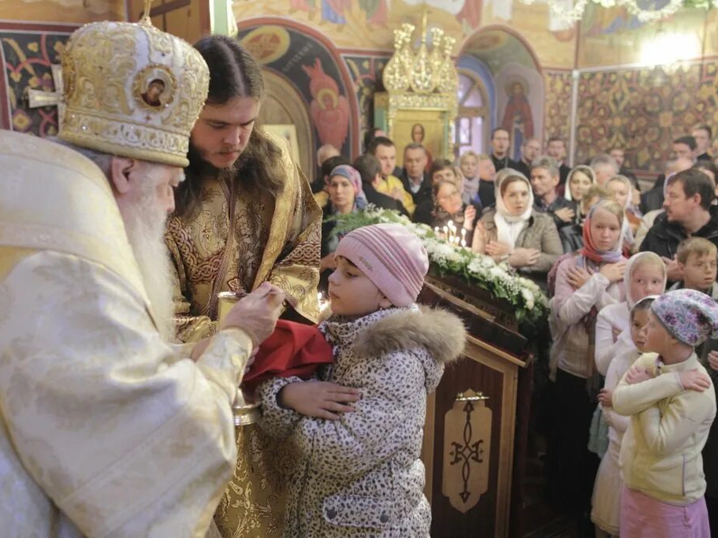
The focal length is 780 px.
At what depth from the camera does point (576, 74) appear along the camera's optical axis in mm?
13926

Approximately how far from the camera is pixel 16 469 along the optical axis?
1.34m

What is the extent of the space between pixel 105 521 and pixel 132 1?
7.25m

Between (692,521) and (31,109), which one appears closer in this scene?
(692,521)

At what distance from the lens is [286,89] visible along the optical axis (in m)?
11.0

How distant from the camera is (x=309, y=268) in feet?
8.27

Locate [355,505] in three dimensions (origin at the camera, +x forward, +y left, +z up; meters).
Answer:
(2.01, 0.01, -0.61)

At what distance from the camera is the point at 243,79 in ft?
6.73

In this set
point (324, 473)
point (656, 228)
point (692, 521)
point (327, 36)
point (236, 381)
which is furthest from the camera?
point (327, 36)

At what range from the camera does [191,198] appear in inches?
91.4

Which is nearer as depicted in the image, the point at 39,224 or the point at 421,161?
the point at 39,224

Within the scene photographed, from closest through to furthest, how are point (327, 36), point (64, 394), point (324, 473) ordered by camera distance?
point (64, 394) < point (324, 473) < point (327, 36)

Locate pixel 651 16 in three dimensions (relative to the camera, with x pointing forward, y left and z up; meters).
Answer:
(11.13, -4.16, 3.59)

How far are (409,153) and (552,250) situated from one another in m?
3.00

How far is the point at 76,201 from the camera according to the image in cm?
134

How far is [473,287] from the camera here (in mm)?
3723

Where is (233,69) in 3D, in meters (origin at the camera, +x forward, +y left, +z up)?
(2.04, 0.33, 0.52)

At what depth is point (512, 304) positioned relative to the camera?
3.71 metres

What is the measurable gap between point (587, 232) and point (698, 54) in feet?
31.5

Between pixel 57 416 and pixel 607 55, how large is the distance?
45.3ft

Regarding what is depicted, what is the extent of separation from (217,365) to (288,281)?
926 millimetres

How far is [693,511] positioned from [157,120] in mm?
2538

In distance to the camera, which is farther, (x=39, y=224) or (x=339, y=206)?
(x=339, y=206)
